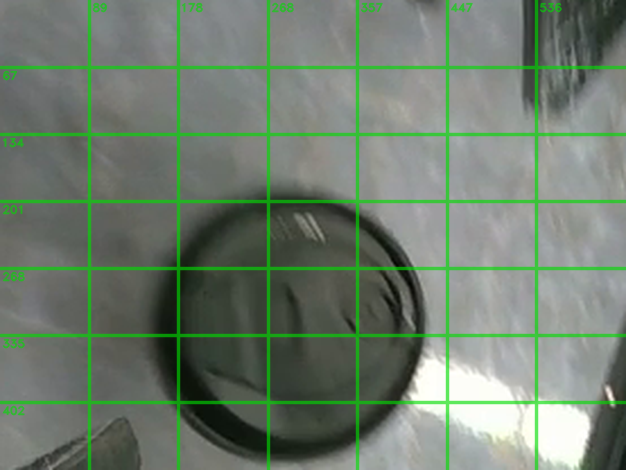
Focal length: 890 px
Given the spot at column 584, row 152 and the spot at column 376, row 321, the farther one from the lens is the spot at column 584, row 152.
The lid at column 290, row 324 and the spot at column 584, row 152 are 22.2 cm apart.
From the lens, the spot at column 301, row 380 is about 26.8 cm away.
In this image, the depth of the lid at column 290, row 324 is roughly 27.2 cm.
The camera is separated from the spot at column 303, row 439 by 26.5 cm.
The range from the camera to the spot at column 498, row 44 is 43.6 cm.
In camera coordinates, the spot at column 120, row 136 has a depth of 38.9 cm.
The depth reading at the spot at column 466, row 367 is 39.2 cm.
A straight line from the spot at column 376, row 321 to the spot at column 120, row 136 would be 16.5 cm long.
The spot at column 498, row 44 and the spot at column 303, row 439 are 24.8 cm apart.
